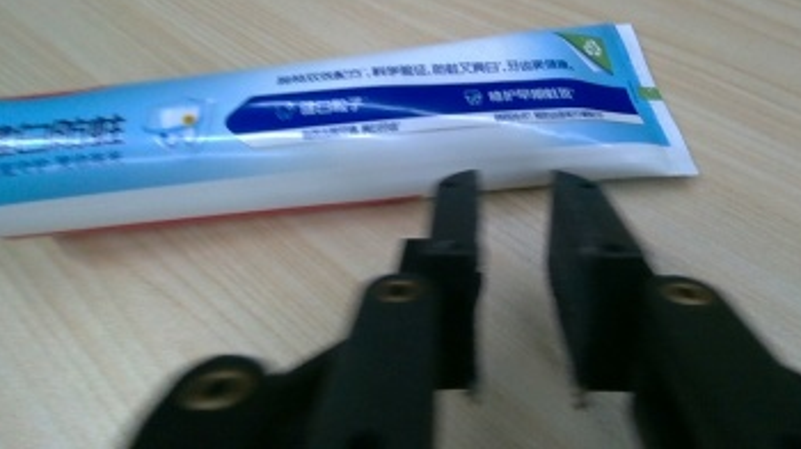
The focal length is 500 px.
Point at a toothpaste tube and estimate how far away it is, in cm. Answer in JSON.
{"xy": [513, 106], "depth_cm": 13.7}
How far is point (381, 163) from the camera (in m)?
0.131
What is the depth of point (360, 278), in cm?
13.5
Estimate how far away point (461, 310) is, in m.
0.076
